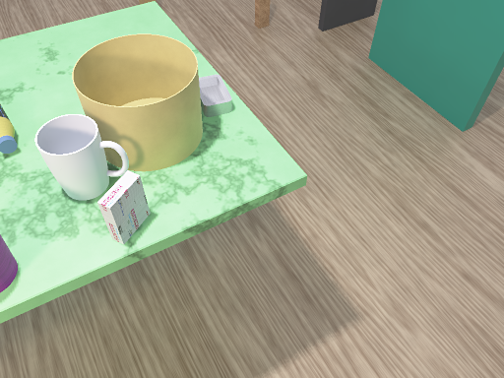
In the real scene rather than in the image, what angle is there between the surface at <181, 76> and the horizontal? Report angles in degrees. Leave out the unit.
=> 89
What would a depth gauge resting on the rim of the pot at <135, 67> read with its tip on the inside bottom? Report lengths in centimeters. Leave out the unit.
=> 14.0
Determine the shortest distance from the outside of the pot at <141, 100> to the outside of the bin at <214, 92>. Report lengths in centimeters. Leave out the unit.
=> 1.2
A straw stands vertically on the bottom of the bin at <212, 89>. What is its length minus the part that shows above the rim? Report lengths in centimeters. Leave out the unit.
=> 2.1
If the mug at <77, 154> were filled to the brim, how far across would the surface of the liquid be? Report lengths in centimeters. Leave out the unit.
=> 8.7
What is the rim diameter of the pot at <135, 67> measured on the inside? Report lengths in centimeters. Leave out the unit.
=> 19.9
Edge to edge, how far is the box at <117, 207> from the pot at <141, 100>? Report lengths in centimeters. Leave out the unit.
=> 8.0
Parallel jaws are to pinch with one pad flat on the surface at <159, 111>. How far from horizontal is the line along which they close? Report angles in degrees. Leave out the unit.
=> 0
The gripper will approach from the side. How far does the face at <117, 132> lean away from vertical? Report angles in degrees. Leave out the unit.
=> 1
